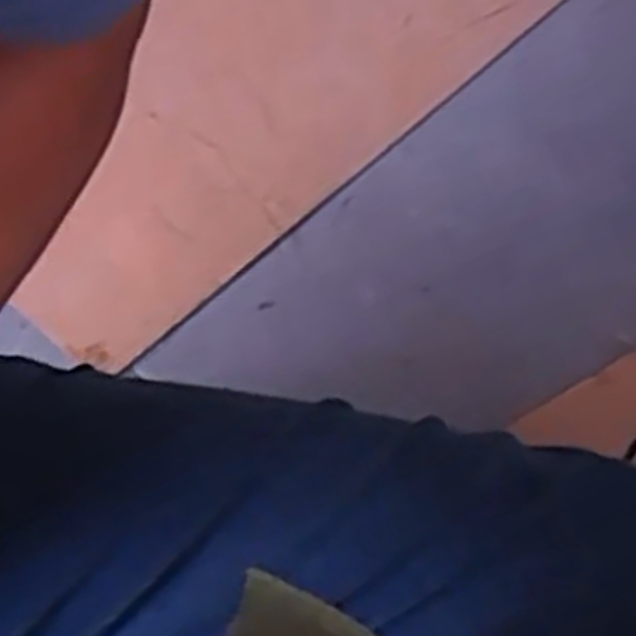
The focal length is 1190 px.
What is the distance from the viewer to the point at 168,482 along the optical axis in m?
0.491

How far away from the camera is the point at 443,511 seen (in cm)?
45.5

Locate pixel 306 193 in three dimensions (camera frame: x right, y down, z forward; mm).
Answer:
(-12, -121, 1159)

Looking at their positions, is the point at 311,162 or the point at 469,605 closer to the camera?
the point at 469,605

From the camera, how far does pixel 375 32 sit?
131.3cm

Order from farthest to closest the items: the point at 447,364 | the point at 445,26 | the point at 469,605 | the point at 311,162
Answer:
1. the point at 445,26
2. the point at 311,162
3. the point at 447,364
4. the point at 469,605

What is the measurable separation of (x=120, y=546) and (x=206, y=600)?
0.043 m

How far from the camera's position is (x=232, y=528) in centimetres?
46.9

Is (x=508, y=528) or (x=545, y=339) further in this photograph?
(x=545, y=339)

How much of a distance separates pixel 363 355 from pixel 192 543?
577 mm

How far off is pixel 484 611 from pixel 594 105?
936 mm

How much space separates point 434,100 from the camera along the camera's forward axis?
4.200ft

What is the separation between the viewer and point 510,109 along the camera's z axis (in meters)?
1.296

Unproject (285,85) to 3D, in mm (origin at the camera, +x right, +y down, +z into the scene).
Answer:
(-33, -245, 1246)

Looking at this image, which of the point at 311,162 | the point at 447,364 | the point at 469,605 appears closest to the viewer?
the point at 469,605

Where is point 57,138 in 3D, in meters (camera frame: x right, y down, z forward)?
(-0.088, -0.060, 0.393)

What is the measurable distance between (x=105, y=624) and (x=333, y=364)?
0.586m

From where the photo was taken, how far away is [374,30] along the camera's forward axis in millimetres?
1313

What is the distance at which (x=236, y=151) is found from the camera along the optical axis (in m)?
1.178

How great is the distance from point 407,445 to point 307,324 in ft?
1.856

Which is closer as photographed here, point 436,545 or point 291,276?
point 436,545

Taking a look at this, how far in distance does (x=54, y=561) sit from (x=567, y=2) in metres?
1.105

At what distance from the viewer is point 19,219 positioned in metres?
0.379
